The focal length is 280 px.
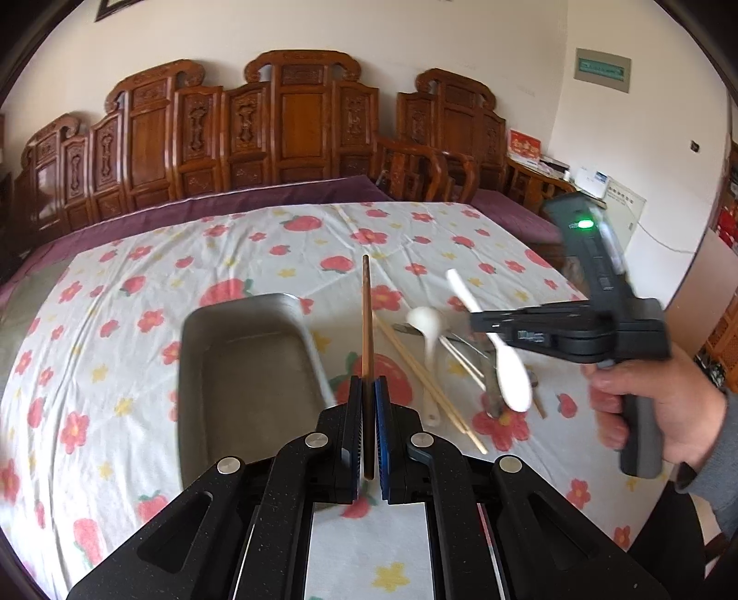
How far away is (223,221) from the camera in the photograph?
1.704 ft

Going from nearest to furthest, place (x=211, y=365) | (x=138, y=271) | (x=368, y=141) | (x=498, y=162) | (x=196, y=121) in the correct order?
(x=211, y=365) → (x=138, y=271) → (x=196, y=121) → (x=368, y=141) → (x=498, y=162)

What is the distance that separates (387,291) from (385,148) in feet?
3.045

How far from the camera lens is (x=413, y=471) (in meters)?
0.070

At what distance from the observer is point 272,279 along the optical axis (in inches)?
15.10

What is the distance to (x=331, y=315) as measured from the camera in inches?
13.41

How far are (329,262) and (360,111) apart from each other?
1.032m

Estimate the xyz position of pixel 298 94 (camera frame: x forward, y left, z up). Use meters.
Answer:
(0.918, 0.301, 0.937)

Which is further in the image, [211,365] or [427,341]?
[427,341]

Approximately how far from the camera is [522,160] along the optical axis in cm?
138.0

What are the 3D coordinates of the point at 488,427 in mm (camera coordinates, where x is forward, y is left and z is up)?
(242, -116, -110)

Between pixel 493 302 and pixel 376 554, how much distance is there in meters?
0.359

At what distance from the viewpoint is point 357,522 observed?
0.561ft

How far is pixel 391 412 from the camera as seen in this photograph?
95mm

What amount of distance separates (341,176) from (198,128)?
0.694 meters

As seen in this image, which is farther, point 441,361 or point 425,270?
point 425,270

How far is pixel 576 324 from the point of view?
0.132 meters

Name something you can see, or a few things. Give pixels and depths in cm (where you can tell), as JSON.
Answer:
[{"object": "dark brown chopstick", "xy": [366, 319]}, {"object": "grey metal tray", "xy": [245, 369], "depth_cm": 26.4}]
